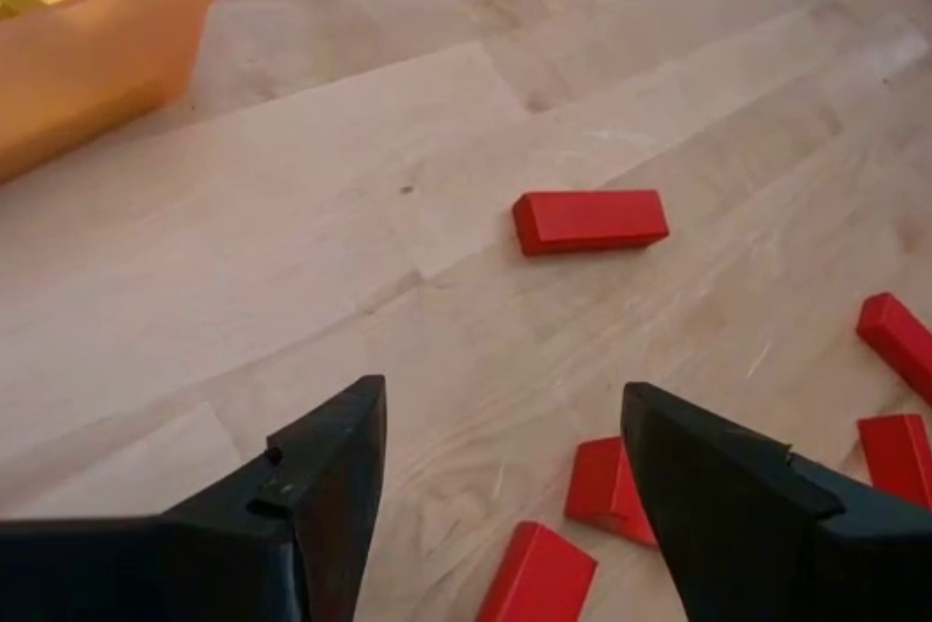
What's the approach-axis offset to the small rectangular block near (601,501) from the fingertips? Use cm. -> 7.8 centimeters
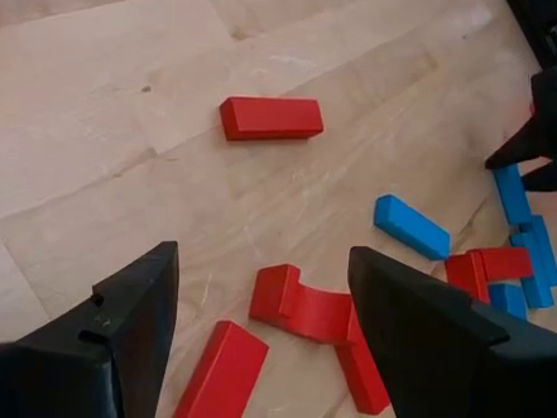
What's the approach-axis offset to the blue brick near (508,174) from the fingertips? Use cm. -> 32.3 centimeters
